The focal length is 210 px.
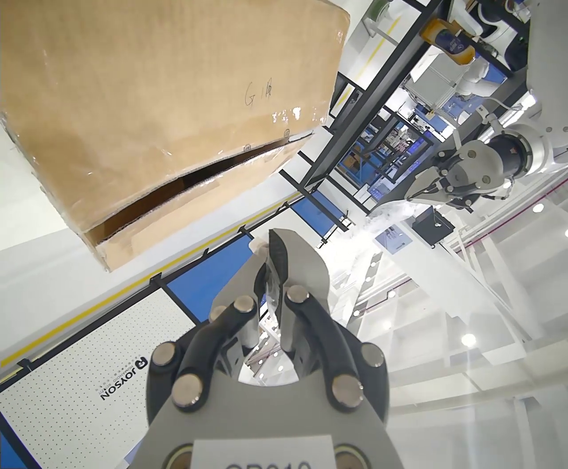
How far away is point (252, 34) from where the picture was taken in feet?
0.456

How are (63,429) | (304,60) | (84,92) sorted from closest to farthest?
1. (84,92)
2. (304,60)
3. (63,429)

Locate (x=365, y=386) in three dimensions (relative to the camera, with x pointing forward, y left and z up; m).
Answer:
(0.061, -0.026, -0.044)

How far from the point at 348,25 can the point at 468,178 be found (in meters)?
0.238

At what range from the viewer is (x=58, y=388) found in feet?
4.562

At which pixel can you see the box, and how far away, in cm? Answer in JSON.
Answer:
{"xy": [155, 88], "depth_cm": 11.3}

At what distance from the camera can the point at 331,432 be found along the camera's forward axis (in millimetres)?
50

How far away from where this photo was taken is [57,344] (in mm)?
1622

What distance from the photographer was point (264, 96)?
0.603ft

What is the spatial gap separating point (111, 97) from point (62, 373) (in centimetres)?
229.9

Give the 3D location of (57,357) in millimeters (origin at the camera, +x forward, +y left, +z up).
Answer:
(1486, 1659, -912)

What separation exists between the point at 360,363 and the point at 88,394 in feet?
7.495

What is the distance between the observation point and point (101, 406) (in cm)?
145.3

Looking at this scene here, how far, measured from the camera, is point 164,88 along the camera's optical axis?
11.7cm

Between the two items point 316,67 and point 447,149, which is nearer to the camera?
point 316,67

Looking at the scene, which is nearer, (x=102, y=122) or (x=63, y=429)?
(x=102, y=122)

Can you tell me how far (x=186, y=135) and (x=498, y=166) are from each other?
360mm

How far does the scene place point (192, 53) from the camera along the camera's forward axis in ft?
0.383
